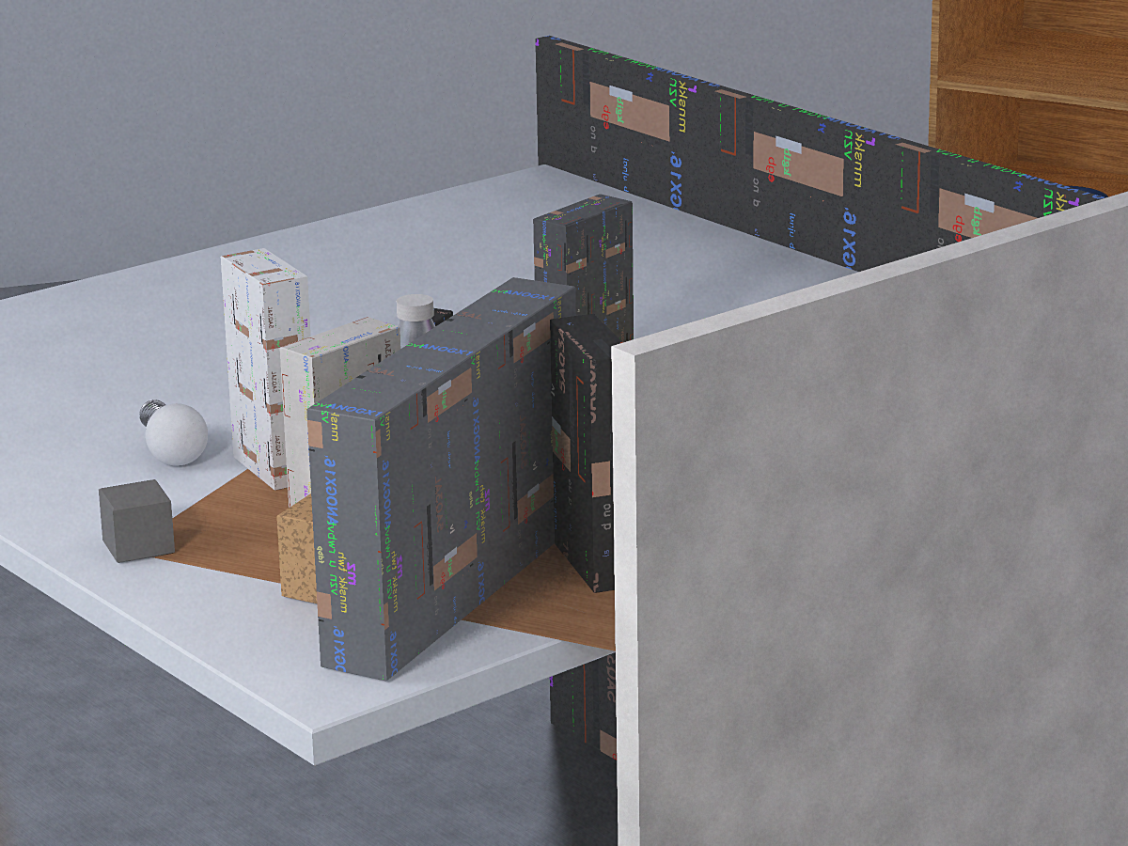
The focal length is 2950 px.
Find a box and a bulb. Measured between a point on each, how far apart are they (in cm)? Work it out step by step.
Box: pixel (433, 478), depth: about 212.3 cm
Bulb: pixel (174, 431), depth: about 246.3 cm
Offset across the image: about 23.4 cm
Depth offset = 246.3 - 212.3 = 34.0 cm
Total distance = sqrt(offset across the image^2 + depth offset^2) = sqrt(23.4^2 + 34.0^2) = 41.3 cm
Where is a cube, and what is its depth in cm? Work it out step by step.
Location: (136, 521)
Opposite edges: (130, 483), (142, 557)
Size in pixels = sqrt((142 - 130)^2 + (557 - 483)^2) = 75 px
Real size: about 6.0 cm
Depth = focal length * real size / size in pixels = 2950 * 6.0 / 75 = 236.0 cm
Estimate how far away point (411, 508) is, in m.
2.099
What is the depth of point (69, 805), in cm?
339.6
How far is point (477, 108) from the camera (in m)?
5.227
